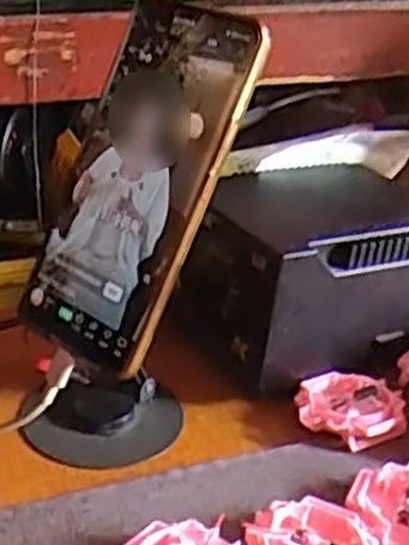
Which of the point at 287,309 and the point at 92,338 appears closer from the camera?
the point at 92,338

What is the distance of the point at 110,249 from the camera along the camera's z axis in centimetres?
39.0

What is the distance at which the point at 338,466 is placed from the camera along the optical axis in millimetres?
417

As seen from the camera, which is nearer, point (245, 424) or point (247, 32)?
point (247, 32)

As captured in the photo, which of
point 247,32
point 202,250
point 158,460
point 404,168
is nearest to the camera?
point 247,32

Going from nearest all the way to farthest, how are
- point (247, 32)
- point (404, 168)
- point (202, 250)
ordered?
point (247, 32)
point (202, 250)
point (404, 168)

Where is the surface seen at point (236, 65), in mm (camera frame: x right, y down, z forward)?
(13, -88, 367)

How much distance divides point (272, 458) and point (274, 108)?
1.567 feet

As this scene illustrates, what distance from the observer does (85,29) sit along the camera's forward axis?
1.579 feet

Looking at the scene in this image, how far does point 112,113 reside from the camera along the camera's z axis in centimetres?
40.2

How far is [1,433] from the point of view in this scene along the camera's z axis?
15.97 inches

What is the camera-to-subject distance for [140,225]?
0.381 metres

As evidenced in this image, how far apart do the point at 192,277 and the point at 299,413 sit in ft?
0.315

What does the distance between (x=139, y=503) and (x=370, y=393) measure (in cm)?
14.0

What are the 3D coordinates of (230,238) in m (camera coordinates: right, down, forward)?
(0.014, -0.018, 0.470)

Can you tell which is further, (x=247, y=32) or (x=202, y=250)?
(x=202, y=250)

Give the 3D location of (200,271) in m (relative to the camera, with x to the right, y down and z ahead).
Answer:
(-0.002, -0.001, 0.474)

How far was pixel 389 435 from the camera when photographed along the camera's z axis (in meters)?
0.427

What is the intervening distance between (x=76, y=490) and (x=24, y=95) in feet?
0.735

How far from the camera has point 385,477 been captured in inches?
15.53

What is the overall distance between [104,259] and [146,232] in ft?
0.090

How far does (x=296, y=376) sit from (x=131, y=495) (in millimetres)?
119

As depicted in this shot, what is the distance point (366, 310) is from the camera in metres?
0.466
